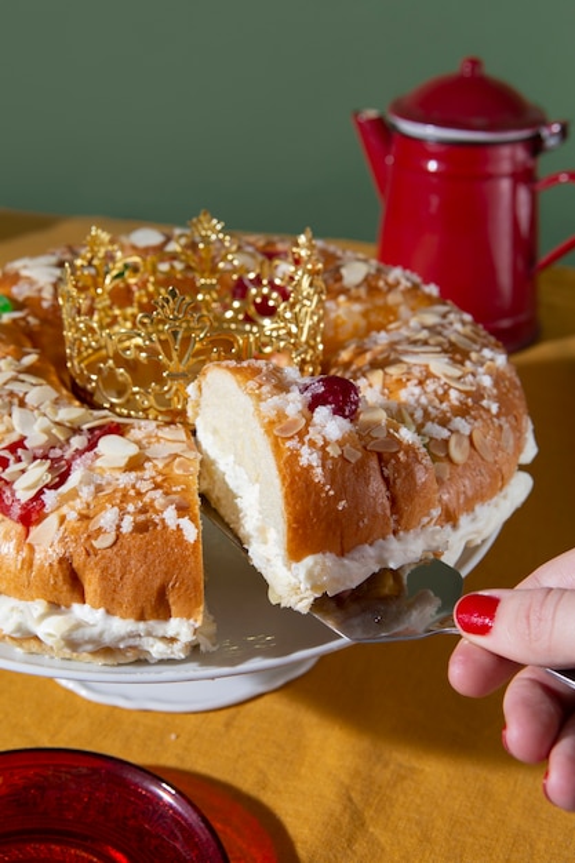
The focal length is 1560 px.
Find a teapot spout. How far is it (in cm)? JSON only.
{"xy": [375, 145], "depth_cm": 89.7}
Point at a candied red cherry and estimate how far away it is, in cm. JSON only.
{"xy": [333, 394], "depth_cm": 62.1}
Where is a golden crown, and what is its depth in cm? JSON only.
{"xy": [184, 313], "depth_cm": 67.2}
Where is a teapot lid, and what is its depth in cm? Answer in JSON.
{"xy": [466, 108], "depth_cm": 84.6}
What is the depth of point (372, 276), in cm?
77.4
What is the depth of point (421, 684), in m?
0.67
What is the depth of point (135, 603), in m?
0.59
